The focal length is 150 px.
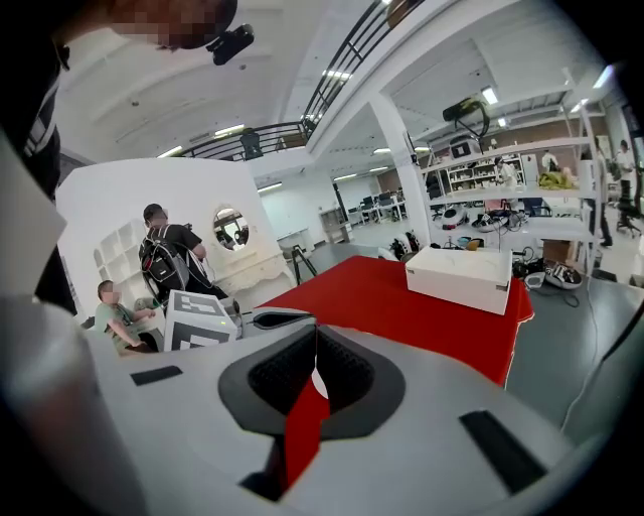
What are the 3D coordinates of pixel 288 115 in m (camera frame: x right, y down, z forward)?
(-1.262, -5.342, 4.626)

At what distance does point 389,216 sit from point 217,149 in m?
6.537

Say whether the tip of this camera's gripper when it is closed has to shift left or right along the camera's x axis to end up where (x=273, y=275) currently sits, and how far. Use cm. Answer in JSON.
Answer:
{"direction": "left", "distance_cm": 54.3}

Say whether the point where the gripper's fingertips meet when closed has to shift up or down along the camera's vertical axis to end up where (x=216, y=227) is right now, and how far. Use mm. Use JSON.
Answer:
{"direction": "up", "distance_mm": 393}

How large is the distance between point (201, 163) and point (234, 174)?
1.668ft

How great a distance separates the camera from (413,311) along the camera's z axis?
314mm

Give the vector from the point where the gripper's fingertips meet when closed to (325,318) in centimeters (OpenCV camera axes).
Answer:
(2.0, 13.5, 31.1)

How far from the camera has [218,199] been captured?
1.723 meters

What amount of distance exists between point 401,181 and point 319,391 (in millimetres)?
2339

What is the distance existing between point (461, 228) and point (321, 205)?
411.7cm

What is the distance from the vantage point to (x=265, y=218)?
201.3cm

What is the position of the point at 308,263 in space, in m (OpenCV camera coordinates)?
(-0.207, 0.167, 2.498)

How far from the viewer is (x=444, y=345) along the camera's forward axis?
20.4 cm

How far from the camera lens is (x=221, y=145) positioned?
288.3 cm

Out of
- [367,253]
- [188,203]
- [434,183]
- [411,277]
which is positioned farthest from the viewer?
[434,183]

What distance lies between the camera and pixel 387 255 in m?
1.731

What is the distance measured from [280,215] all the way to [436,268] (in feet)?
15.407

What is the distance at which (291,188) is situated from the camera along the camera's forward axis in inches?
181.27

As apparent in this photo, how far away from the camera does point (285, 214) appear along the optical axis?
462.4 cm

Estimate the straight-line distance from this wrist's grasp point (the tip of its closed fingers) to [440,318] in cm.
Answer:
31.3

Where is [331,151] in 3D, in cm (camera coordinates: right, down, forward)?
(28.9, -276.2, 368.1)

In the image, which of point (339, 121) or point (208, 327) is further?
point (339, 121)

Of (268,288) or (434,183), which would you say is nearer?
(268,288)

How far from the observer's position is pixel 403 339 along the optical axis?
0.853ft

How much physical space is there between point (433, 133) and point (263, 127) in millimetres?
3796

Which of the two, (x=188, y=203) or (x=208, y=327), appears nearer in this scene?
(x=208, y=327)

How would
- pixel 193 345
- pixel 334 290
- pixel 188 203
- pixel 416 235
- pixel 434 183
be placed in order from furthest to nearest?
pixel 434 183, pixel 416 235, pixel 188 203, pixel 334 290, pixel 193 345
